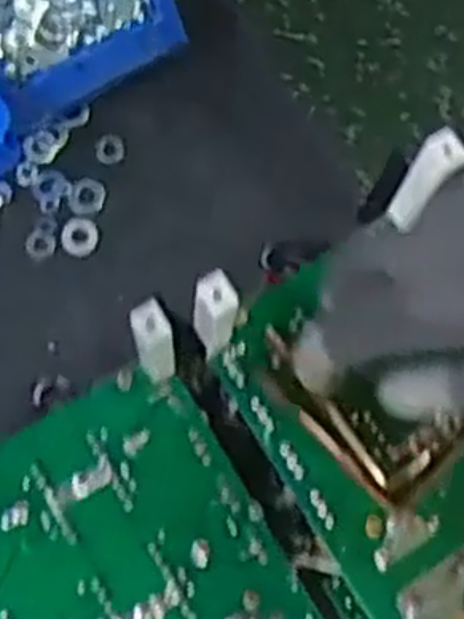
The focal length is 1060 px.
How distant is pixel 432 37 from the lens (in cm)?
137.8

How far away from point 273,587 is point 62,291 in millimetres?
221

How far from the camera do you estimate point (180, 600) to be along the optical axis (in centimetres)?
43.1

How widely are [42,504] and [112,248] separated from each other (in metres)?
0.196

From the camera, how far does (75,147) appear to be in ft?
1.971

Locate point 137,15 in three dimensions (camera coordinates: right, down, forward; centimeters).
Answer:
(-5.2, -16.1, 57.0)

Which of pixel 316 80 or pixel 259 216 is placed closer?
pixel 259 216

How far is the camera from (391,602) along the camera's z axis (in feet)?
1.431

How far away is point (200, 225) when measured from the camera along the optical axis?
599mm

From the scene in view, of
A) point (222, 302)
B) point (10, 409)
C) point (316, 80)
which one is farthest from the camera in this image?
point (316, 80)

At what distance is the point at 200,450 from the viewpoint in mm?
444

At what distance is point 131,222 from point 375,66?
2.826 ft

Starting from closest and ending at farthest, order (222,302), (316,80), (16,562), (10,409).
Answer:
(222,302)
(16,562)
(10,409)
(316,80)

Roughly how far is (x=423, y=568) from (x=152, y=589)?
107mm

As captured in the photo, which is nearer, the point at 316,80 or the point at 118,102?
the point at 118,102

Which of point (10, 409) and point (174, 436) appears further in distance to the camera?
point (10, 409)

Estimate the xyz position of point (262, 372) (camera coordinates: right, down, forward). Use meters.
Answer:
(0.012, 0.025, 0.446)

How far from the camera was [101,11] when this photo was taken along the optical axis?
0.570 metres

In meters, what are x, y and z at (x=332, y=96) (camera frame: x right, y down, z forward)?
(0.132, -0.278, 1.372)

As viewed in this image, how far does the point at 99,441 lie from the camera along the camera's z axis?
44.0 cm

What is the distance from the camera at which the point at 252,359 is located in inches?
17.64

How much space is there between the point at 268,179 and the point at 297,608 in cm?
25.4
